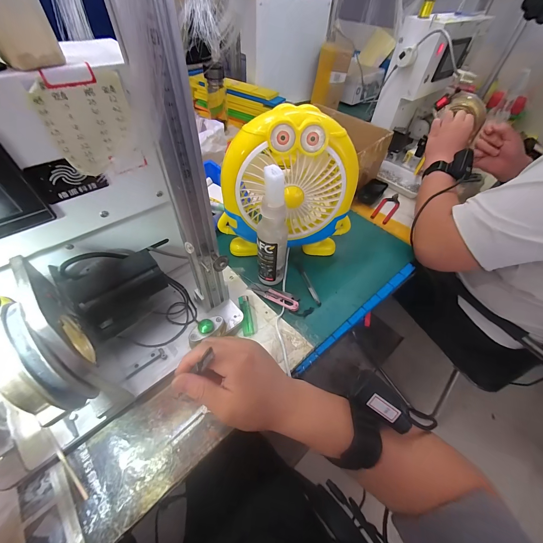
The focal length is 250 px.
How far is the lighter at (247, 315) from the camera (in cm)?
44.6
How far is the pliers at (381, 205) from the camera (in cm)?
67.9
